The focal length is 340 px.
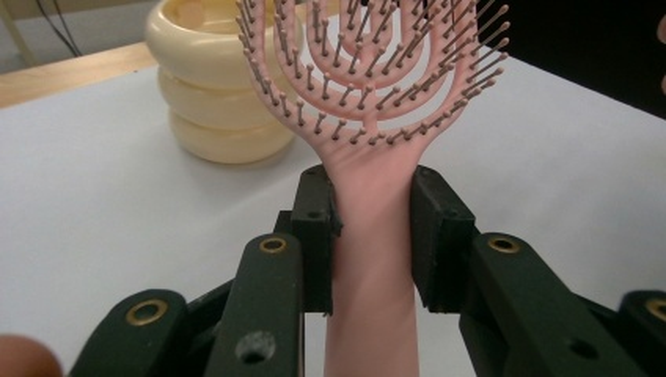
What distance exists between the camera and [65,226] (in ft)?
0.70

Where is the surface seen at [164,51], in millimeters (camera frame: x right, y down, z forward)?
(-102, -83, 205)

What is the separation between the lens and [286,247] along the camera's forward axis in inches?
2.81

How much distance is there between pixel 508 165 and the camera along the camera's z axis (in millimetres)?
301

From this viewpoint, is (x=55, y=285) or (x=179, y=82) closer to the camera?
(x=55, y=285)

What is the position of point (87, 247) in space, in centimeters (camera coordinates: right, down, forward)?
(-15.0, 3.6, 20.7)

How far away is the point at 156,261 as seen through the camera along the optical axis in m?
0.20

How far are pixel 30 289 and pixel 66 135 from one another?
0.449 feet

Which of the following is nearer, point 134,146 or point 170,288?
point 170,288

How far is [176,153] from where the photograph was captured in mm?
268

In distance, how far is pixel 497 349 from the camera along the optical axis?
0.07 metres

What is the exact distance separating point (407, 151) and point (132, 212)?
210mm

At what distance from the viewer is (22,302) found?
18.1cm

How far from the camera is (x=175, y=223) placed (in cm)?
22.5

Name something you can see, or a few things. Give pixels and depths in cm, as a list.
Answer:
- pink hairbrush (369,118): 8.2 cm

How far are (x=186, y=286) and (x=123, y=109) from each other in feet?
0.63

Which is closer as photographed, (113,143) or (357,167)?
(357,167)

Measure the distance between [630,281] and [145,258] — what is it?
0.32 metres
